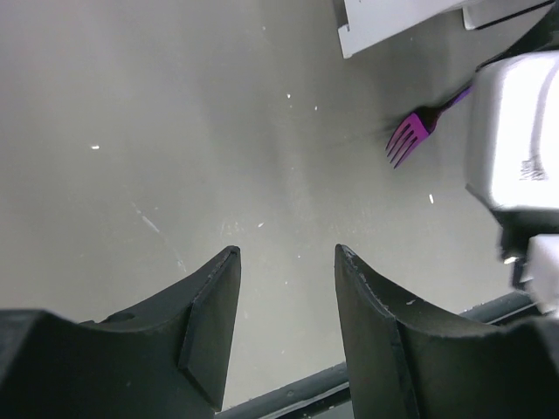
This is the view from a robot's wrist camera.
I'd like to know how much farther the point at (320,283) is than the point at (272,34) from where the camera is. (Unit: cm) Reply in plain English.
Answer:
5.0 cm behind.
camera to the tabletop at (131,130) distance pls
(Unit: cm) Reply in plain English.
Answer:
Somewhere near 21.8 cm.
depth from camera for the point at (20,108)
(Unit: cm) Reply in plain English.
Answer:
Somewhere near 20.1 cm.
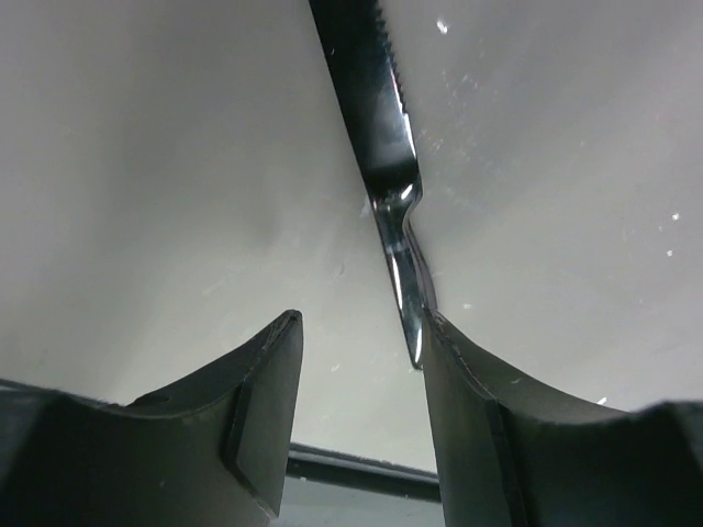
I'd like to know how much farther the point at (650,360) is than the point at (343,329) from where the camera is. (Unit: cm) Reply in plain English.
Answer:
4.2 cm behind.
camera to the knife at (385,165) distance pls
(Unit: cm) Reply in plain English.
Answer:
Somewhere near 14.9 cm.
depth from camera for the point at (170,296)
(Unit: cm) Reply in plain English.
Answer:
Somewhere near 17.9 cm.
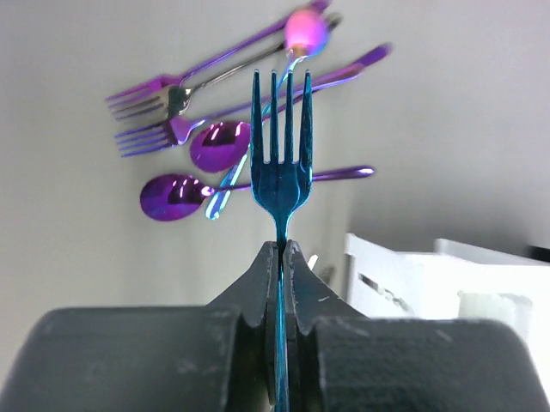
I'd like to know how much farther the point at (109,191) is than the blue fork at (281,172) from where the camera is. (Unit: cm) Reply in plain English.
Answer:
15.3 cm behind.
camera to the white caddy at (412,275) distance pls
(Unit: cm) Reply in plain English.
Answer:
Somewhere near 20.1 cm.
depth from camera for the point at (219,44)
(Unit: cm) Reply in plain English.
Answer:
Somewhere near 28.9 cm.
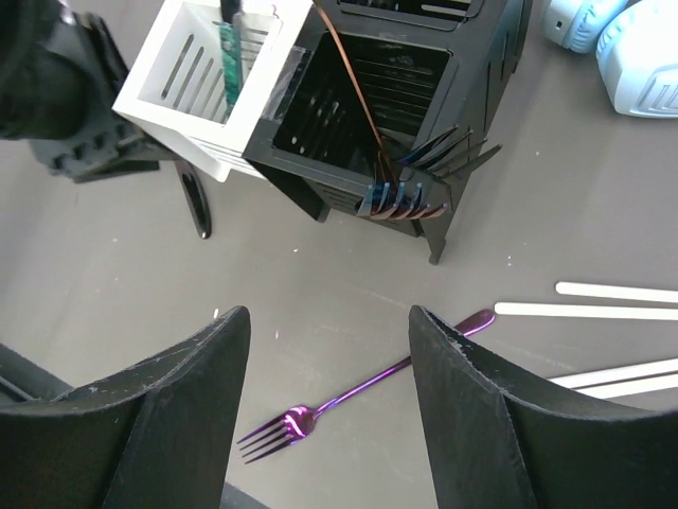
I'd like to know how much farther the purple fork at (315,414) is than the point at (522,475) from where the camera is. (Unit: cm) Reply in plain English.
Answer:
25.7 cm behind.
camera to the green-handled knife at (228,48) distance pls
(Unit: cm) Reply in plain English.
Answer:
Somewhere near 27.4 cm.
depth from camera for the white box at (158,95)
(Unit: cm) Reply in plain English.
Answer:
Somewhere near 28.1 cm.
